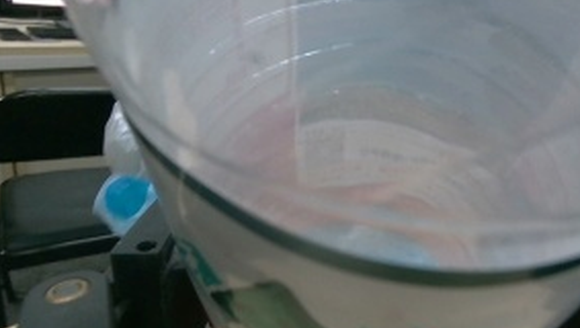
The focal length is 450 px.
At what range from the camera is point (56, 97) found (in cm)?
87.1

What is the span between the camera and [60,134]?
94.1cm

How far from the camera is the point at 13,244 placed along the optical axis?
99.5cm

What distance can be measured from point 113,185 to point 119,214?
0.071 feet

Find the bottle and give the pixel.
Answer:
(415, 140)

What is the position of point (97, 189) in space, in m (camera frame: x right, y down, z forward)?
(-0.524, 0.070, 1.243)

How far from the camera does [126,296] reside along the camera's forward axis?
7.1 centimetres

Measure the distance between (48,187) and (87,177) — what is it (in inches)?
4.23

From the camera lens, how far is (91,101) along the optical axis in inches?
35.64

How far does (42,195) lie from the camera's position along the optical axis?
118.3cm

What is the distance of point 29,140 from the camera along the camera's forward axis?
36.54 inches

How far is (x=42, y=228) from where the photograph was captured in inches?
41.35

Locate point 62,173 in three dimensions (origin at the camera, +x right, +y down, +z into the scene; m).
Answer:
(-0.652, 0.027, 1.315)
